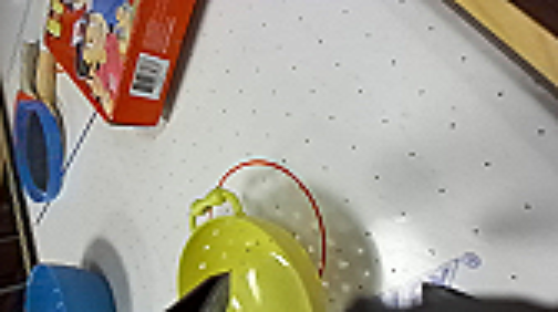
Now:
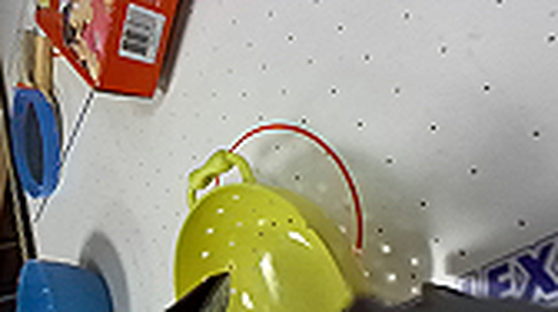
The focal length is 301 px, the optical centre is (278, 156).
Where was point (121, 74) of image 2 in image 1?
[131, 110]
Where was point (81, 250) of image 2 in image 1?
[84, 253]
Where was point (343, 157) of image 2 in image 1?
[313, 192]
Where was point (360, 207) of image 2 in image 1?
[325, 233]
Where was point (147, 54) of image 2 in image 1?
[154, 92]
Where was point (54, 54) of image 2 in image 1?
[58, 70]
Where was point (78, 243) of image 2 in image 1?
[81, 247]
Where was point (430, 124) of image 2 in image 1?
[374, 174]
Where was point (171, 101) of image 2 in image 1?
[172, 128]
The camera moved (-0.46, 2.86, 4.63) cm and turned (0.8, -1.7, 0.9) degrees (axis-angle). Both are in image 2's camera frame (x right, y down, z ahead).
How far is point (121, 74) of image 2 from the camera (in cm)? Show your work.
In image 1: (131, 110)
Lens distortion: small
Corrected for the turn = (131, 110) rotated by (-0.8, 1.7, -0.9) degrees = (142, 117)
Shift in y = 117 − 74 = 43 px
Pixels from centre = 117 − 156 = -39 px
Depth = (focal length × move down − pixels from centre × move ahead) / shift = (301 × 2.86 − (-39) × 4.63) / 43 = (860.86 − (-180.57)) / 43 = 1041.43 / 43 = 24.2 cm
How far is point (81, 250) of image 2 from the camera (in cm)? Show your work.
In image 1: (84, 253)
Lens distortion: small
Corrected for the turn = (84, 253) rotated by (-0.8, 1.7, -0.9) degrees = (97, 259)
Shift in x = 97 − 81 = 16 px
Pixels from centre = 97 − 278 = -181 px
Depth = (focal length × move right − pixels from centre × move ahead) / shift = (301 × (-0.46) − (-181) × 4.63) / 16 = (-138.46 − (-838.03)) / 16 = 699.57 / 16 = 43.7 cm
